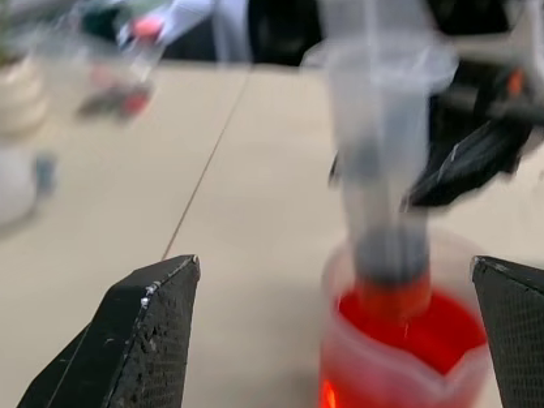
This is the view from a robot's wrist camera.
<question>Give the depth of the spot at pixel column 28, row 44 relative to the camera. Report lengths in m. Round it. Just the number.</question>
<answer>0.64</answer>
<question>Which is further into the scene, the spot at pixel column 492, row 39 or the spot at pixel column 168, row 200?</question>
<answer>spot at pixel column 168, row 200</answer>
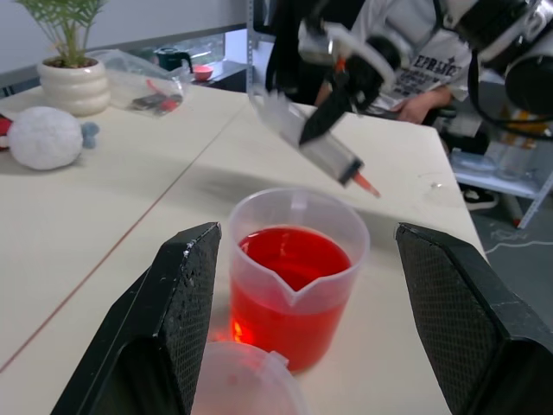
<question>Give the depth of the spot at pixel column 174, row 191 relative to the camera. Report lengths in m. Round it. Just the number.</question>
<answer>0.41</answer>
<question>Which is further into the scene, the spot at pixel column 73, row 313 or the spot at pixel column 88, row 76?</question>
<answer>spot at pixel column 88, row 76</answer>
